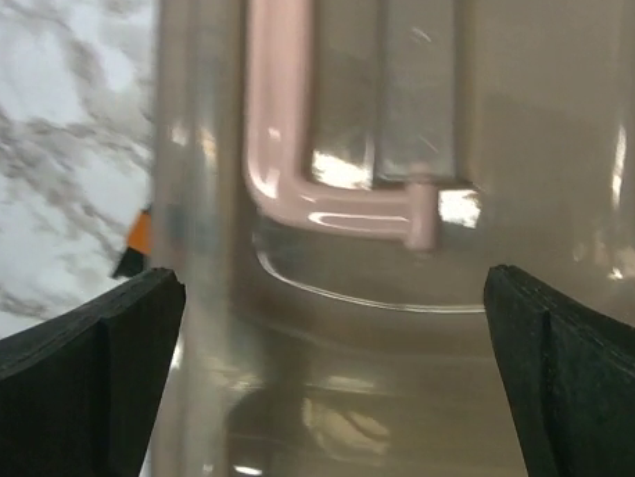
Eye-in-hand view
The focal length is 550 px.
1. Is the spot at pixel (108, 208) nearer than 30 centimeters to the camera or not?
No
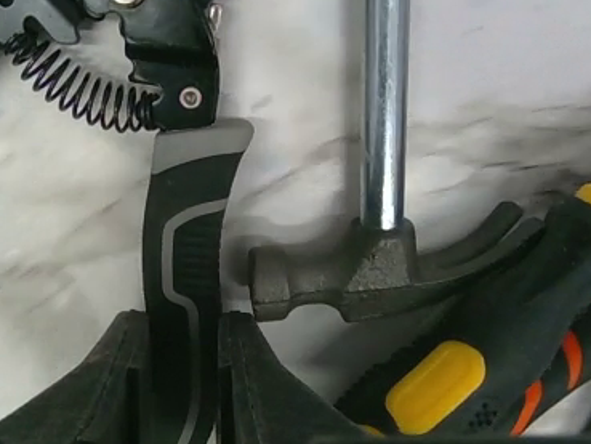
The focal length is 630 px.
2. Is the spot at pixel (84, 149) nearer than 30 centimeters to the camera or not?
Yes
